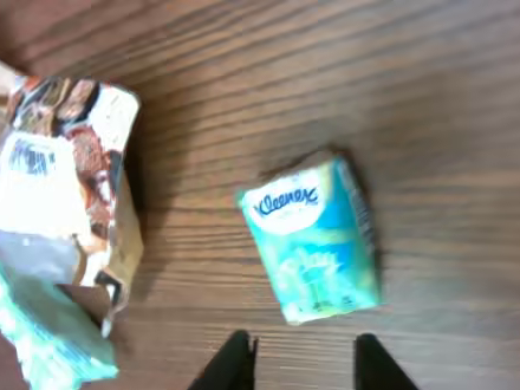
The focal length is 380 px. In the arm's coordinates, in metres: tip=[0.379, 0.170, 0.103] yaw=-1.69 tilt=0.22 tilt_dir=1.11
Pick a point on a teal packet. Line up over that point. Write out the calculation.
Teal packet: at (306, 212)
Going straight down, the gripper lands at: (355, 222)
Offset right in the image ≈ -0.021 m
Offset up in the image ≈ 0.007 m
Image right, in the arm's axes = (cos(yaw), sin(yaw)) = (cos(-1.69), sin(-1.69)) = (-0.119, -0.993)
Image up, in the arm's axes = (-sin(yaw), cos(yaw)) = (0.993, -0.119)
Move = offset right · image right + offset up · image up = -0.021 · (-0.119, -0.993) + 0.007 · (0.993, -0.119) = (0.009, 0.020) m
New position = tip + move = (0.379, 0.170) + (0.009, 0.020) = (0.388, 0.190) m
Distance to move = √(0.009² + 0.020²) = 0.022 m
Already lined up (within 0.02 m)? 0.022 ≥ 0.02, so no
